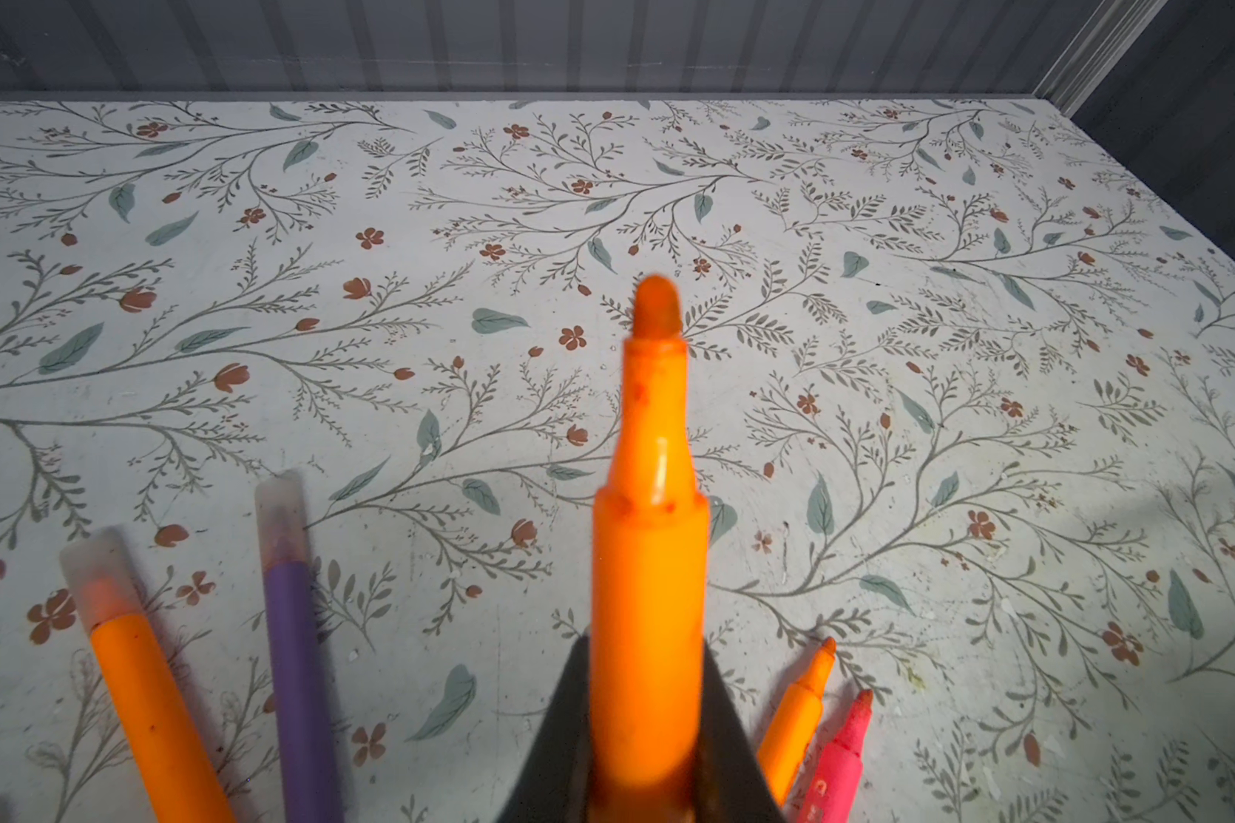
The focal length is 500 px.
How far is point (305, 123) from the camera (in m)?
0.358
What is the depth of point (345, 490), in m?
0.228
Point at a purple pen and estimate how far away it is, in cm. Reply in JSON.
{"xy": [303, 719], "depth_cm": 17.5}
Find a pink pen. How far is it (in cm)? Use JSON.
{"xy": [836, 781], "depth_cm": 18.8}
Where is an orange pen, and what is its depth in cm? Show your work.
Pixel: (648, 510)
Endpoints: (593, 548), (705, 551)
Span in the image = √((705 - 593)² + (551 - 548)²) = 112 px
Physical span ≈ 1.4 cm
Depth = focal length · physical span / span in the image = 500 · 1.4 / 112 = 6.2 cm
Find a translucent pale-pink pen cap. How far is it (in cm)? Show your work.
Pixel: (278, 492)
Endpoints: (276, 475), (286, 561)
Span in the image = √((286 - 276)² + (561 - 475)²) = 87 px
Physical span ≈ 3.8 cm
Depth = focal length · physical span / span in the image = 500 · 3.8 / 87 = 21.8 cm
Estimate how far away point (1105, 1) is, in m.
0.543
